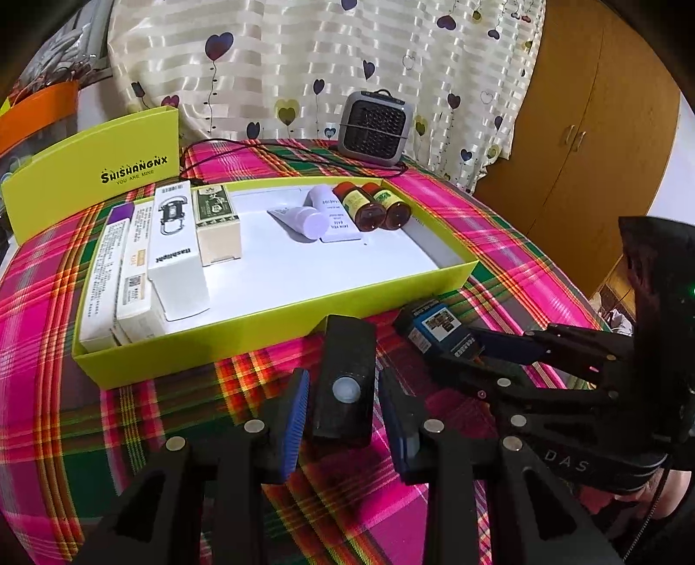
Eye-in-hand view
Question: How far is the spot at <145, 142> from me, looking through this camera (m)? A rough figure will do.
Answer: Maybe 0.21 meters.

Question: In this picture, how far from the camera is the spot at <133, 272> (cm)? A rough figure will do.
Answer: Somewhere near 11 centimeters.

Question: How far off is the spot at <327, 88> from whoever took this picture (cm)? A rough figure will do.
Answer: The spot at <327, 88> sits about 52 centimeters away.

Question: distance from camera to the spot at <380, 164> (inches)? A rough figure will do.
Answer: The depth is 17 inches.

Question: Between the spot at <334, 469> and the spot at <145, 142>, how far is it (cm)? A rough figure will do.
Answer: About 38 centimeters.

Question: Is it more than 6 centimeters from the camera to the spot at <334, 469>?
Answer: yes

